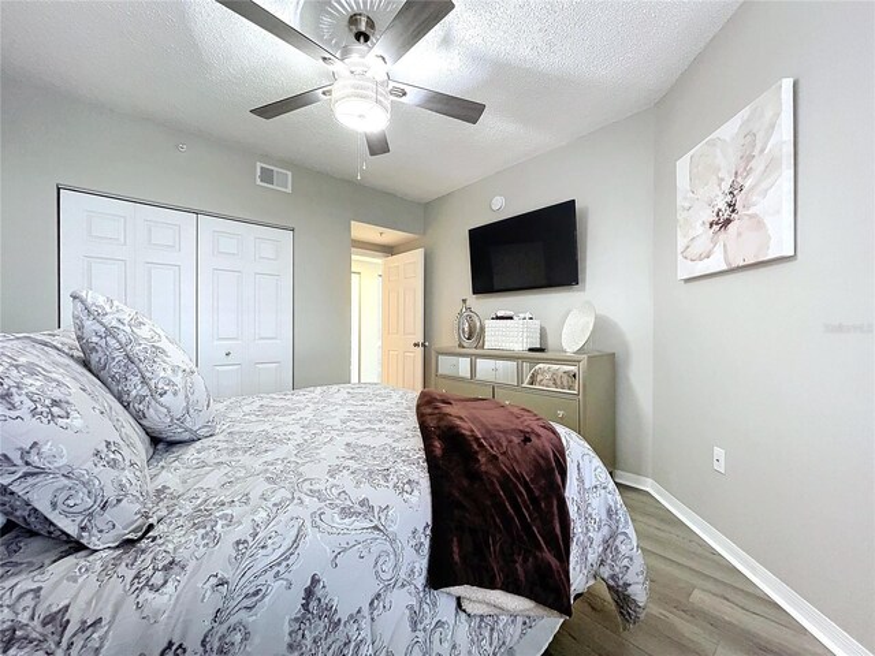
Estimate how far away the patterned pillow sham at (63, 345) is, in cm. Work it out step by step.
Edge pixels: (28, 334), (85, 365)
Actual size ≈ 19.1 cm
Apparent size = sqrt((85 - 28)^2 + (365 - 334)^2) = 65 px
Focal length ≈ 350 px
Distance = focal length * actual size / apparent size = 350 * 19.1 / 65 = 102.8 cm
